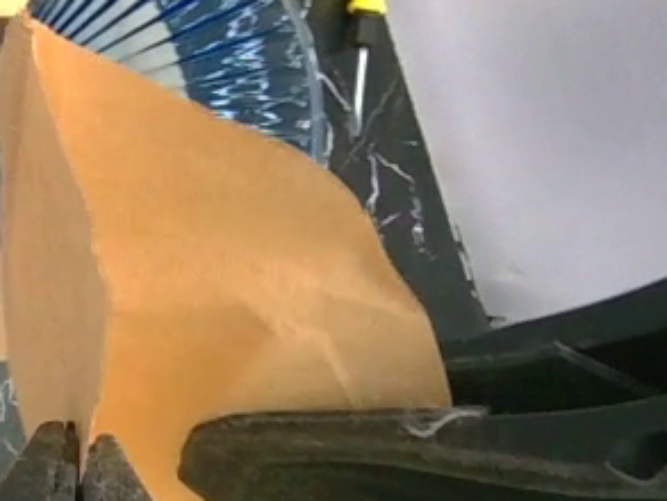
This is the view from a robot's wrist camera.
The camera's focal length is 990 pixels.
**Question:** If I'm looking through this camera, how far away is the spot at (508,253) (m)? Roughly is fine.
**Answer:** The spot at (508,253) is at a depth of 0.67 meters.

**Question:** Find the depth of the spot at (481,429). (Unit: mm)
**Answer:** Measured from the camera, the spot at (481,429) is 147 millimeters away.

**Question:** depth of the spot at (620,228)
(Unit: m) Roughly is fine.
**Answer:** From the lens, the spot at (620,228) is about 0.62 meters away.

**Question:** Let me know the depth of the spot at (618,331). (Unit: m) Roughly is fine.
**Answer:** Measured from the camera, the spot at (618,331) is 0.16 meters away.

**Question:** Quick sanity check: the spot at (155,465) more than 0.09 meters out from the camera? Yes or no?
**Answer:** Yes

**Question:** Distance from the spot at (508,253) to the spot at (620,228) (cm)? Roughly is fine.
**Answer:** The 3D distance between the spot at (620,228) and the spot at (508,253) comes to 7 centimeters.

